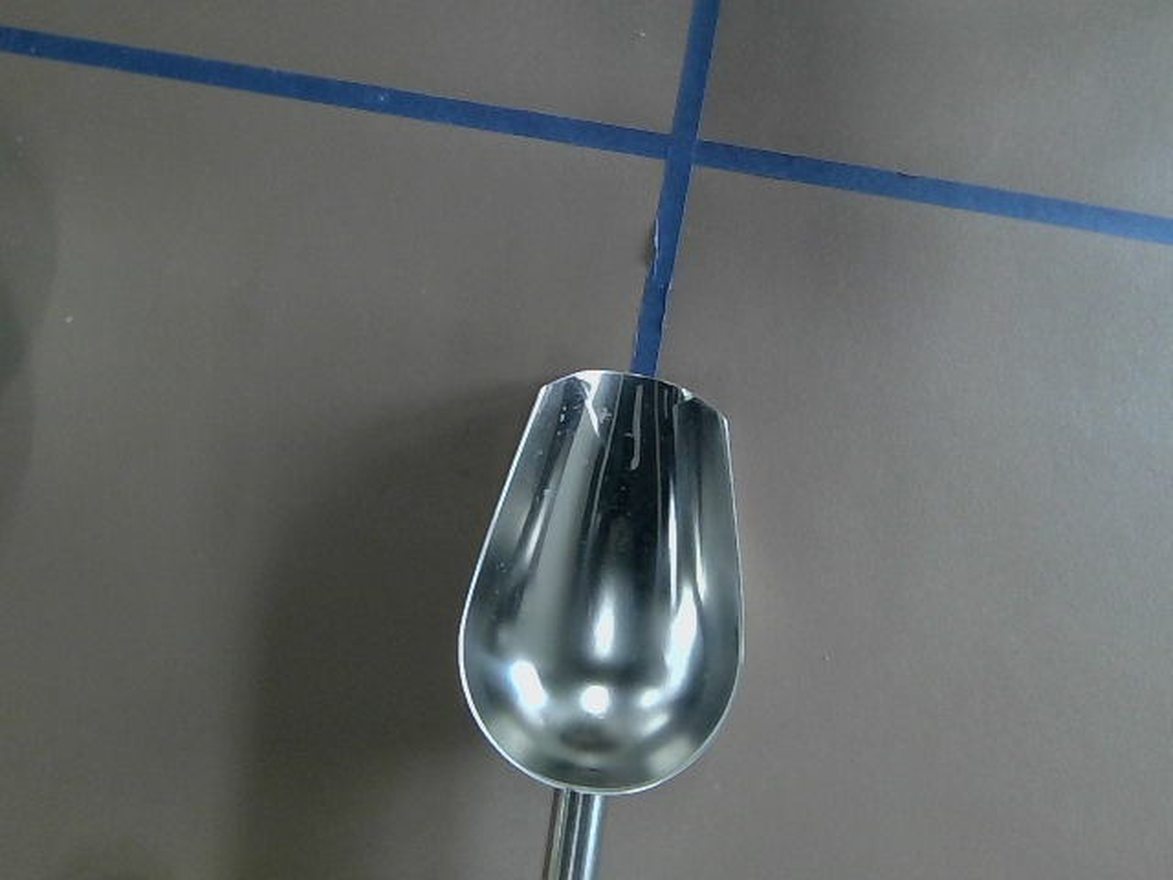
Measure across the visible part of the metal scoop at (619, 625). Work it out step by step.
True span ≈ 9.9 cm
Opposite edges: (462, 625), (741, 625)
Apparent span = 741 - 462 = 279 px
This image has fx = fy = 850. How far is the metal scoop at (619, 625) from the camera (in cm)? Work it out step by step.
Depth = focal length × true span / apparent span = 850 × 9.9 / 279 = 30.2 cm
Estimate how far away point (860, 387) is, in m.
0.331
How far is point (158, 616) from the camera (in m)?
0.332
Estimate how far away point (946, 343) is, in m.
0.331
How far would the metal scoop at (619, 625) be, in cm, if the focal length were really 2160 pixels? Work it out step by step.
Depth = focal length × true span / apparent span = 2160 × 9.9 / 279 = 76.6 cm
